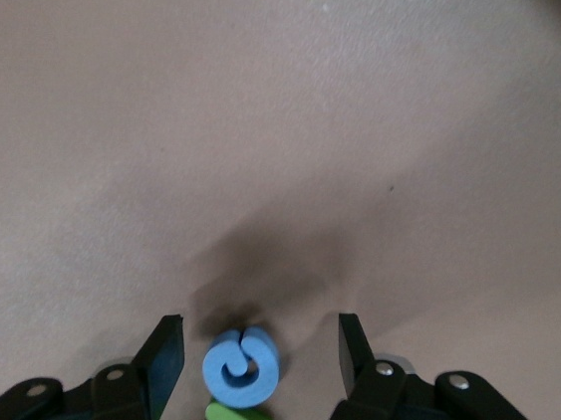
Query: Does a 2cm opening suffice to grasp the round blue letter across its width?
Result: No
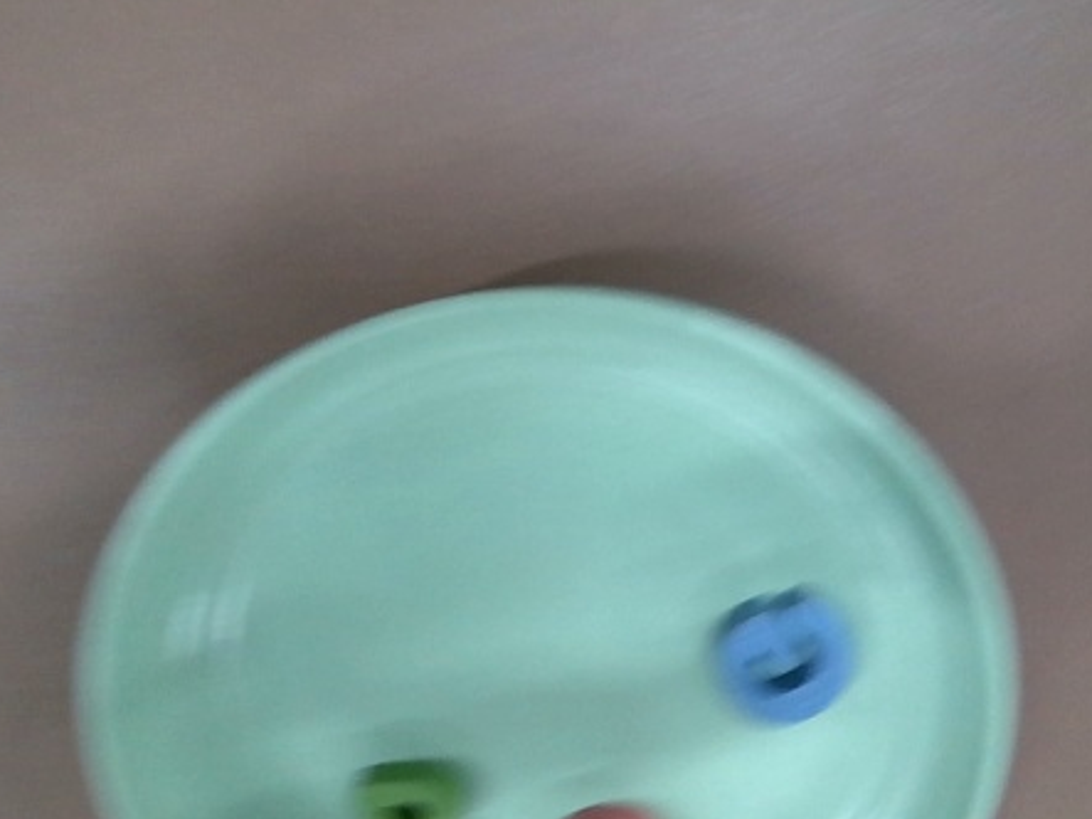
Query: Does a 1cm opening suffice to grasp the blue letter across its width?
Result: No
